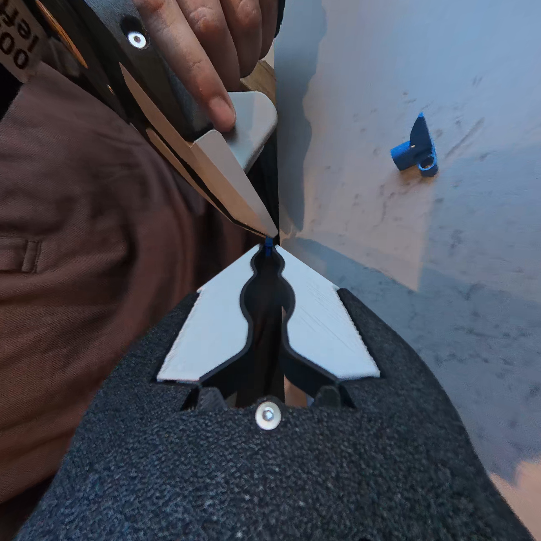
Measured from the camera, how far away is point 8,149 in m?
0.180

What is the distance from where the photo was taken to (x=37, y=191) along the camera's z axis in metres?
0.185

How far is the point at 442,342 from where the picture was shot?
105 mm

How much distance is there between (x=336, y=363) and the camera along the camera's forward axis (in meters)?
0.068

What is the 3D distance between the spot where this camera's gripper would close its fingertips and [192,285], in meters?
0.112

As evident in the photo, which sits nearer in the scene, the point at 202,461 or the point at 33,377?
the point at 202,461

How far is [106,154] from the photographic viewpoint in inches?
8.68

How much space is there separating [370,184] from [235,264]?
9.1 cm

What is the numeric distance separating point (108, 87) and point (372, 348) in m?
0.175

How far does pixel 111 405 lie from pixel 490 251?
0.476 feet

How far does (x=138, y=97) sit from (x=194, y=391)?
0.129 m

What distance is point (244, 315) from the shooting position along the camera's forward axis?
84 millimetres

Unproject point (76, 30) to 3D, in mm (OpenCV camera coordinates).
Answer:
(-81, -100, 94)

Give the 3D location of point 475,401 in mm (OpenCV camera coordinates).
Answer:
(87, 55, 96)

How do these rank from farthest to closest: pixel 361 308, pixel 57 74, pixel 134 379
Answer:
pixel 57 74 → pixel 361 308 → pixel 134 379

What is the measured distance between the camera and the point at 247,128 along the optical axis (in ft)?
0.405

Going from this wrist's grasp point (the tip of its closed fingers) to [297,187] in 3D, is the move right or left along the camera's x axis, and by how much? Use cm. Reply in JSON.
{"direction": "right", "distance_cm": 2.1}

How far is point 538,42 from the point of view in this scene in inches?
3.56

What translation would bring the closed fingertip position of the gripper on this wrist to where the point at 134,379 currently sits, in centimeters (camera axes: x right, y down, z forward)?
(-3.7, 4.4, -9.0)

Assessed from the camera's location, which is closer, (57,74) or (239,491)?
(239,491)

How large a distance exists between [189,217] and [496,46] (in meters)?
0.233

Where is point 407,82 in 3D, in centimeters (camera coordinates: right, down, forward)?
(7.4, -10.1, 12.2)

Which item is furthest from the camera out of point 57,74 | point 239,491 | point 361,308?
point 57,74

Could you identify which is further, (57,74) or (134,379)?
(57,74)

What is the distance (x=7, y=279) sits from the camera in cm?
16.9

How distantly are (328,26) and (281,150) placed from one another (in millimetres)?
85

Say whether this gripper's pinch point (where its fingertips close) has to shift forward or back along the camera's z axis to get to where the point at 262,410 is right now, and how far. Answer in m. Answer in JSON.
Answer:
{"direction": "back", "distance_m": 0.099}
